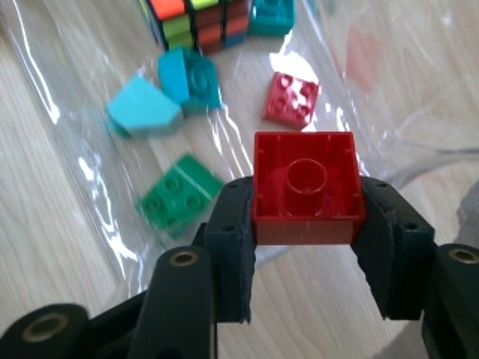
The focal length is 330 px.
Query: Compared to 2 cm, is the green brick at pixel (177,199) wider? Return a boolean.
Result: True
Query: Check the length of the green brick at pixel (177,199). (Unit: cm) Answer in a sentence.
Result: The estimate for the length of the green brick at pixel (177,199) is 4.7 cm.
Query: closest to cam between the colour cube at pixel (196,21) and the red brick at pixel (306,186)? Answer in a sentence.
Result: For the colour cube at pixel (196,21) versus the red brick at pixel (306,186), closer to the camera is the red brick.
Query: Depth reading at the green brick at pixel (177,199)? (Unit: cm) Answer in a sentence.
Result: The range from the camera to the green brick at pixel (177,199) is 19.1 cm.
